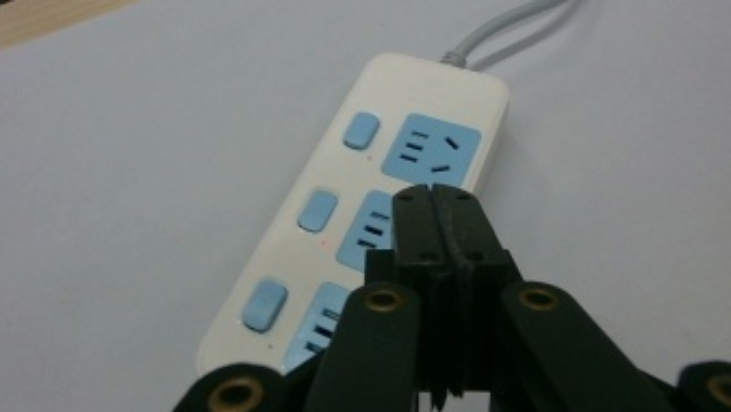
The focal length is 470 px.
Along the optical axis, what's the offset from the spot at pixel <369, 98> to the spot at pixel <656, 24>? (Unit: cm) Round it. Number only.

4

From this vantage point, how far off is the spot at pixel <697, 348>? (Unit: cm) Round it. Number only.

17

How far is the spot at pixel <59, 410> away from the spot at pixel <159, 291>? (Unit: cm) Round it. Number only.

6

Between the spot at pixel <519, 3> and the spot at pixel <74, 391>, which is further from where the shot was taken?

spot at pixel <519, 3>

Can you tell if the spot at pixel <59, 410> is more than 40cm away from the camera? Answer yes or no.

no

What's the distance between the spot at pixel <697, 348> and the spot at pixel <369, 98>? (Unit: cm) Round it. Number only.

17

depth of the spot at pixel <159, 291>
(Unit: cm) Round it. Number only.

22

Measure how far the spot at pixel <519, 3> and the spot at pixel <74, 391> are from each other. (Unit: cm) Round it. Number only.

30

